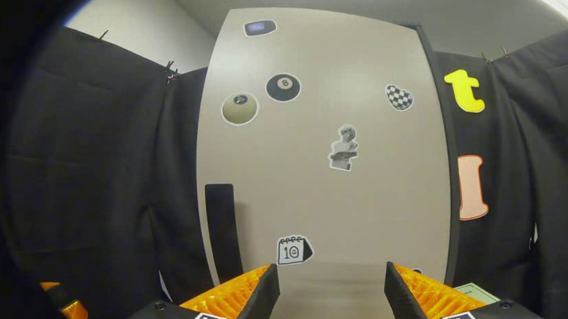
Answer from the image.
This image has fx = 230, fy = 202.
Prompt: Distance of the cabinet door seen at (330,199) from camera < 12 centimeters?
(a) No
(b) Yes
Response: a

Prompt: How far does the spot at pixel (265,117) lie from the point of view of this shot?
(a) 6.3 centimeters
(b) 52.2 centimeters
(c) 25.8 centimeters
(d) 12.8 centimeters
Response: c

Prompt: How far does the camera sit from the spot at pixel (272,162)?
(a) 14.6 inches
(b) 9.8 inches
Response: b

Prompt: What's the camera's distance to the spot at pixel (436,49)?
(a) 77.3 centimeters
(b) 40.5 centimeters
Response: a

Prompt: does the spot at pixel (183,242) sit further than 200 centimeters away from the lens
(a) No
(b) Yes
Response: a

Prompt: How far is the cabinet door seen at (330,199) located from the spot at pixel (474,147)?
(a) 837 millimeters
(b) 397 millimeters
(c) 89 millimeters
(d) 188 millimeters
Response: a

